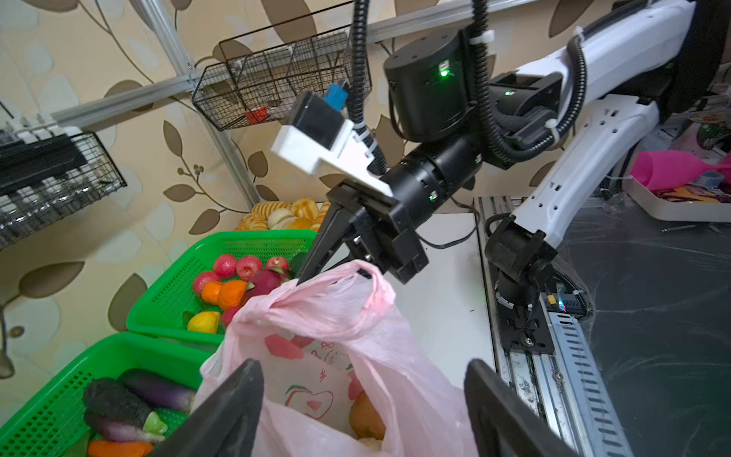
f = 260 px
How far is the point at (233,57) from where the picture was taken (centimetres)? 63.0
Tell me the distance from the viewpoint to the point at (589,389). Report lengths in centimetres. 34.1
Tell me the distance from the viewpoint to the point at (116,104). Report lengths in centimetres. 53.0
what depth is the point at (623,247) at
Report lengths in centimetres. 49.0
What distance is the point at (531,231) from the camera at (centimetres)? 36.1
What is the distance between the camera and the point at (486,386) (centimetres)? 7.9
Work out how far the point at (514,234) is from the camera's viewpoint. Report lengths in centimetres. 37.8
How far is the point at (623,247) from the point at (116,104) (centimetres)? 105.6
